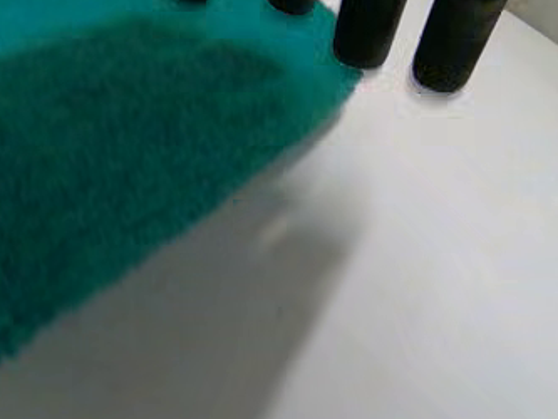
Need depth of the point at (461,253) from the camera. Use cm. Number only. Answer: 25
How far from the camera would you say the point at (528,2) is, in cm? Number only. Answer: 63
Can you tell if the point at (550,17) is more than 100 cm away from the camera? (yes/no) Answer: no
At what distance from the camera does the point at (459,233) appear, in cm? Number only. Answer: 26
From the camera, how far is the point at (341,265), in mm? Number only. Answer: 210
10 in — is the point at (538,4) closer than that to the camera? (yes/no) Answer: no
